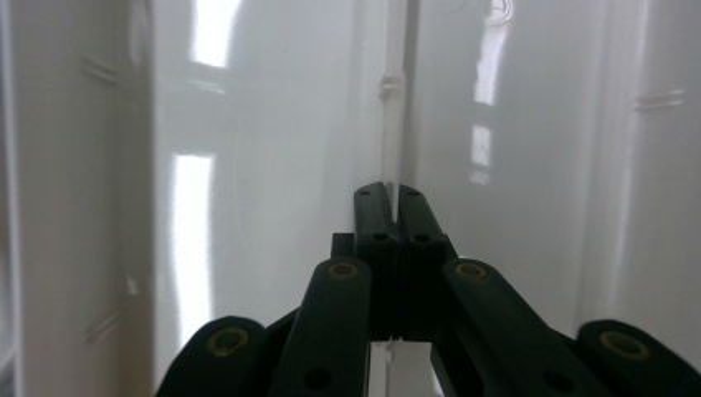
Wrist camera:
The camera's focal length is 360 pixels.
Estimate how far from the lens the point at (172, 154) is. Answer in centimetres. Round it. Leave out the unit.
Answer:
17
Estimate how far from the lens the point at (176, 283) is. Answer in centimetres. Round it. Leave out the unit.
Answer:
17
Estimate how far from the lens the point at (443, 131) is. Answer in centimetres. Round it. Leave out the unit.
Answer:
17
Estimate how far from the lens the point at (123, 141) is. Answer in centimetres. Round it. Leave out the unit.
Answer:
16
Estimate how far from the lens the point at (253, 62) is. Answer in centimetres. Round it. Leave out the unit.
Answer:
17
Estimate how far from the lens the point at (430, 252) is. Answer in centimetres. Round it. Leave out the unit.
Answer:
8
